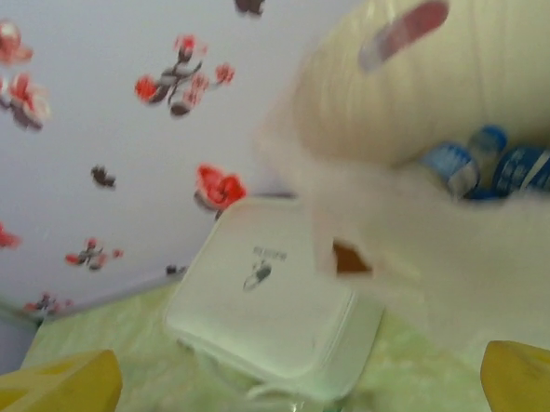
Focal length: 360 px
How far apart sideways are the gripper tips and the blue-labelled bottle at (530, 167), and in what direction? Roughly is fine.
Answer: Approximately 21 cm right.
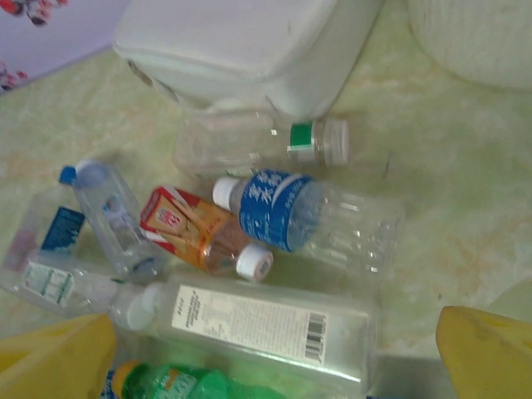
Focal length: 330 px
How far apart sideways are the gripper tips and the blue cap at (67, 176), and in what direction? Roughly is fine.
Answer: Approximately 26 cm left.
